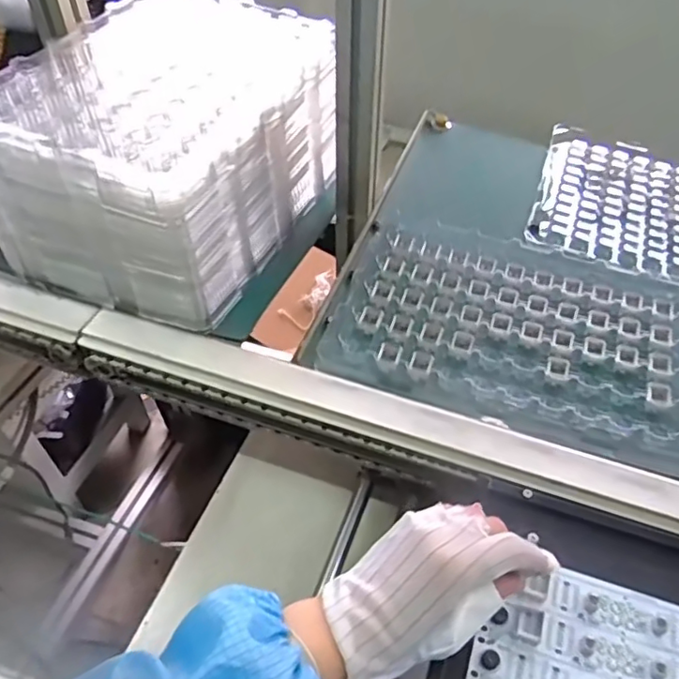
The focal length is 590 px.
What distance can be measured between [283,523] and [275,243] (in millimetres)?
293

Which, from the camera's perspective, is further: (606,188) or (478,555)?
(606,188)

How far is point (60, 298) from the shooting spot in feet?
1.954

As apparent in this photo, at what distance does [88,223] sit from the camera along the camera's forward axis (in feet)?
1.708

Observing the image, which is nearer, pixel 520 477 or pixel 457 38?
pixel 520 477

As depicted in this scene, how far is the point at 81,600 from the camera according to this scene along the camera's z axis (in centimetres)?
106.1

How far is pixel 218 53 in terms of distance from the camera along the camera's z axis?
620 millimetres

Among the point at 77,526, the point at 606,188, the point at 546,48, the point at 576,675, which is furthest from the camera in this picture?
the point at 77,526

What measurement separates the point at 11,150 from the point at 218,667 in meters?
0.423

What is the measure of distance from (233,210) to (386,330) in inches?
7.06

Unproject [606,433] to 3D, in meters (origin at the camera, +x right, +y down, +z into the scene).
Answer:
(0.227, 0.080, 0.479)

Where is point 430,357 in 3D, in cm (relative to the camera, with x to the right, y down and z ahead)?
(8.3, 1.7, 52.9)

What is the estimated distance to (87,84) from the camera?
56.5cm

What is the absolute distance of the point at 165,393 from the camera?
558 mm

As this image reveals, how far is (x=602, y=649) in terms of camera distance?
38.0cm

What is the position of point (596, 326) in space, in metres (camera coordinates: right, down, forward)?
(0.248, -0.012, 0.547)

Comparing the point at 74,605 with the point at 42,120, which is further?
the point at 74,605

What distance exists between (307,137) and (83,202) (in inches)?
10.21

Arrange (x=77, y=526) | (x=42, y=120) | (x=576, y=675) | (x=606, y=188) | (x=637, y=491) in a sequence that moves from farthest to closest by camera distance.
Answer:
(x=77, y=526) > (x=606, y=188) > (x=42, y=120) > (x=637, y=491) > (x=576, y=675)

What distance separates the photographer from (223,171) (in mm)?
518

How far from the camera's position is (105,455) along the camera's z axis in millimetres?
1320

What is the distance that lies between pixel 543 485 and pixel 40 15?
687 mm

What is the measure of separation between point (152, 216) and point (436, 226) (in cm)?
29.2
